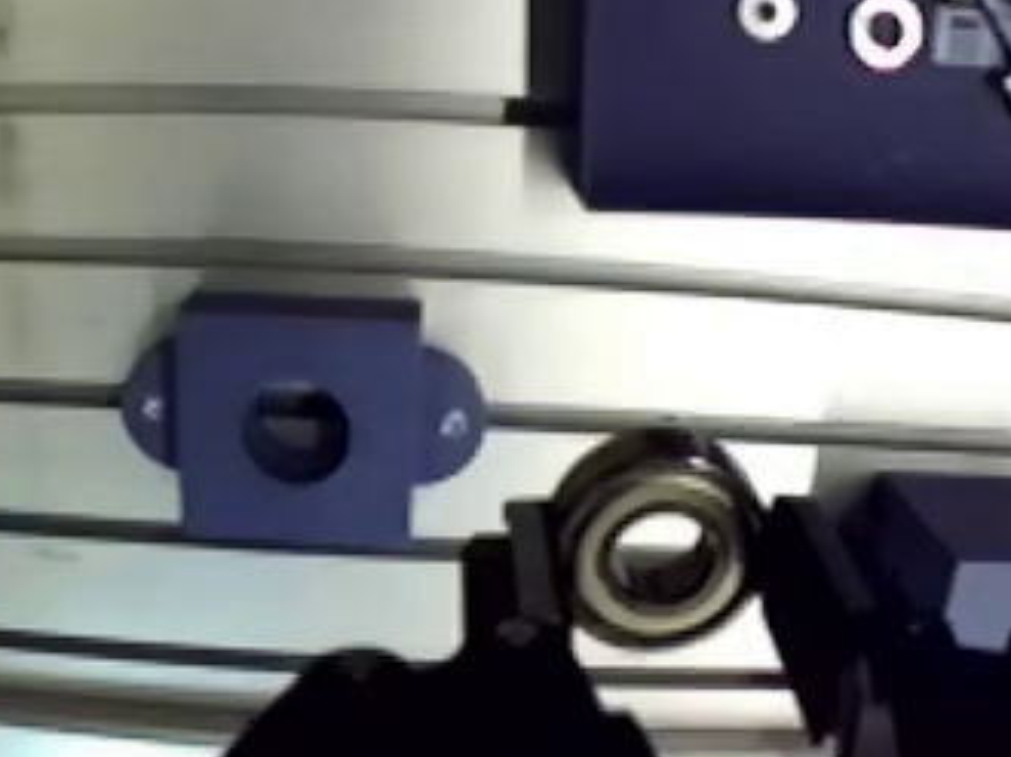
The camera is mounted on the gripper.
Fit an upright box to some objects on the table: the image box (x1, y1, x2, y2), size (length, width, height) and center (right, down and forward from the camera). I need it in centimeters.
1. dark blue block: [123, 294, 484, 549], [11.5, 7.8, 2.6], [-6.5, 1.0, 36.9] cm

